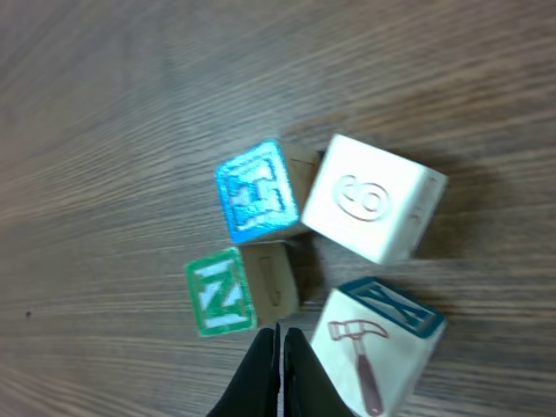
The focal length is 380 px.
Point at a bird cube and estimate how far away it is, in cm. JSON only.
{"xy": [375, 191], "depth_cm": 10.6}
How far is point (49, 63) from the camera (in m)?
0.284
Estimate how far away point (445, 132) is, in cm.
12.4
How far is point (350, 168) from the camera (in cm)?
11.0
